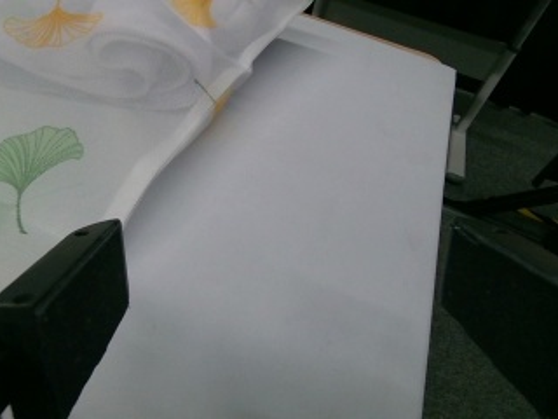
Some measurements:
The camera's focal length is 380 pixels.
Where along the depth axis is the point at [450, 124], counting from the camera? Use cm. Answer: 32.0 cm
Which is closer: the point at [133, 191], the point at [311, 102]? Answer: the point at [133, 191]
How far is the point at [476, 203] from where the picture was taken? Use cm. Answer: 123.6 cm
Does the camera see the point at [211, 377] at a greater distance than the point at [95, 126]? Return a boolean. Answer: false
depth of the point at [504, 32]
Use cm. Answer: 148.9 cm
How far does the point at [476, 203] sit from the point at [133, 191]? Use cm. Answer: 127.0 cm
